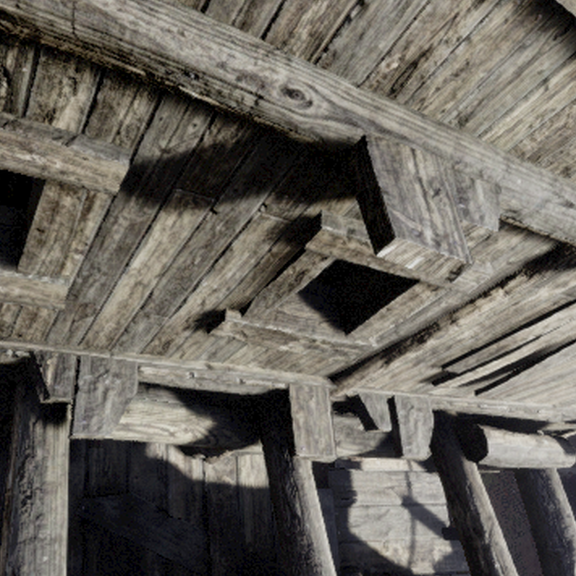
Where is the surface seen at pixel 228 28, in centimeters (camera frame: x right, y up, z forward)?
(-21, 92, 178)

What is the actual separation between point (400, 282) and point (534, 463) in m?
4.18

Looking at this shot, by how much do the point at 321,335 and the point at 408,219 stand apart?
2067 mm

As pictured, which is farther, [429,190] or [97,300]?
[97,300]

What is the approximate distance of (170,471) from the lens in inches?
269

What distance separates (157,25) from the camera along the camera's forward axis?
1637 mm

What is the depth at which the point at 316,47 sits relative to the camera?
1930mm

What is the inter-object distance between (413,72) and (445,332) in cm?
252

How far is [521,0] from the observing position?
1932 mm

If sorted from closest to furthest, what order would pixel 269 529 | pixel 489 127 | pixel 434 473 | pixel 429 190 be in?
pixel 429 190, pixel 489 127, pixel 269 529, pixel 434 473

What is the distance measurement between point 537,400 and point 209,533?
14.3ft

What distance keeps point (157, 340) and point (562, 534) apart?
6.29m

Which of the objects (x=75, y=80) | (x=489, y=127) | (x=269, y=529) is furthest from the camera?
(x=269, y=529)

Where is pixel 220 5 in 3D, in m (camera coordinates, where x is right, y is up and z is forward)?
(-0.24, 0.97, 1.73)

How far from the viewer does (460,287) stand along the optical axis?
3.53 m

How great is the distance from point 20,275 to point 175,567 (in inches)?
198

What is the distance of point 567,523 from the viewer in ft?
24.1

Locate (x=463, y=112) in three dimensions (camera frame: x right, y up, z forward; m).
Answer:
(0.76, 0.78, 2.37)

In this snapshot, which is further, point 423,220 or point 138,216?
point 138,216

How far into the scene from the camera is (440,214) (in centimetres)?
219

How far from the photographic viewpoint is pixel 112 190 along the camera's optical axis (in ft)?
7.49

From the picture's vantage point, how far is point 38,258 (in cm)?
270

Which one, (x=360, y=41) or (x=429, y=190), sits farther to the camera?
(x=429, y=190)
